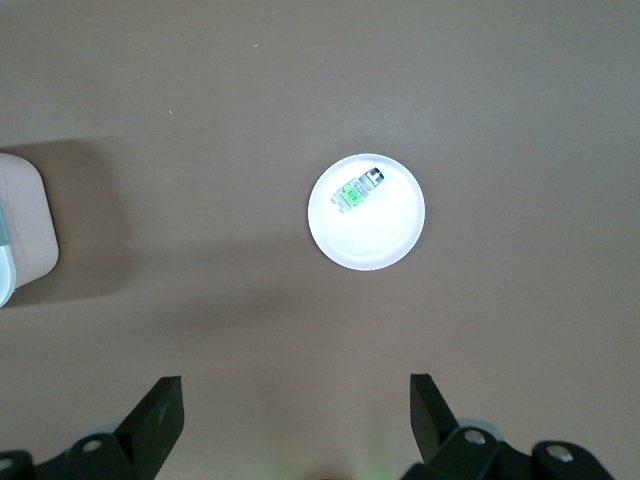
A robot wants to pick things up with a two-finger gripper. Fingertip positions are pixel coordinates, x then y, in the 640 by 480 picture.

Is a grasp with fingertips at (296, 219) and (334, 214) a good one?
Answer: Yes

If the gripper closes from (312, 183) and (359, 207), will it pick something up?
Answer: Yes

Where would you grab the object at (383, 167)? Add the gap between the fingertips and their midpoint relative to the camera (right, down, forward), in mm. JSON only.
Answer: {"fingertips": [[363, 150], [363, 204]], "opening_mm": 85, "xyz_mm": [65, -100, 609]}

